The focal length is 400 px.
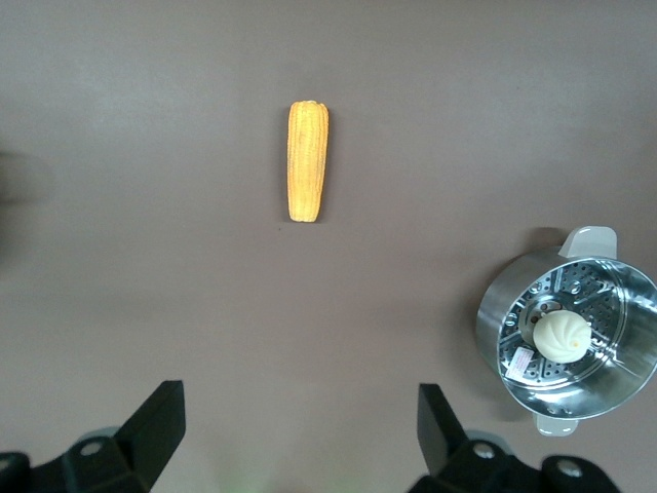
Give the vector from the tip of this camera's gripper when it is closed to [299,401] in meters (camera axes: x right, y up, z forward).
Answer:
(-0.040, -0.184, 0.467)

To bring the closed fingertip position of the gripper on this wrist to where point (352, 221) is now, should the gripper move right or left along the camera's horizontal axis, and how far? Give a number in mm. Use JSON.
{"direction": "right", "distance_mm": 41}

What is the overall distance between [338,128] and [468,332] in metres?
0.363

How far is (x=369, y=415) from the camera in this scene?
640mm

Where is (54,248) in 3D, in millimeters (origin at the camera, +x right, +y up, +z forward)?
(-395, 0, 563)

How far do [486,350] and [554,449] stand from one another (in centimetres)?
26.2

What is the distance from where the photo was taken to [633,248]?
0.589 m

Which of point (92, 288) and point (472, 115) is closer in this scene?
point (472, 115)

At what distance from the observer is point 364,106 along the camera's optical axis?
1.747 feet

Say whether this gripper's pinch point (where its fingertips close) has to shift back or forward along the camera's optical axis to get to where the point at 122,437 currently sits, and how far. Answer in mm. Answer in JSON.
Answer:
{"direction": "back", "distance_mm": 50}

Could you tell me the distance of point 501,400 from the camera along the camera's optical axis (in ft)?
2.104

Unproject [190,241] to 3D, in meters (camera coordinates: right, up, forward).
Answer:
(-0.201, 0.009, 0.567)

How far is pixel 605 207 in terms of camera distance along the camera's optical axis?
1.885ft

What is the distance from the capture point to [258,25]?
1.660 feet

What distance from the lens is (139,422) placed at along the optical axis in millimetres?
119

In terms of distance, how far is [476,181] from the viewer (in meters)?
0.560

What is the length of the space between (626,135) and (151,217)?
0.678 meters

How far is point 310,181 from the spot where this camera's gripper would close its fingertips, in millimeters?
377

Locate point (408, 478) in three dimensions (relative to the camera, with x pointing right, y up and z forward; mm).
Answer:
(131, -391, 671)

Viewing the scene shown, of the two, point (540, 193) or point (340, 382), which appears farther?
point (340, 382)

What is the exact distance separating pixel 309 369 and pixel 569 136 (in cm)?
50.8

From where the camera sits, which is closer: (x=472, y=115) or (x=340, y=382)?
(x=472, y=115)

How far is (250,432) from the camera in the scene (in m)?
0.641

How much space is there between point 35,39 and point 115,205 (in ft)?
0.739

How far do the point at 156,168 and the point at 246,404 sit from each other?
38.2cm
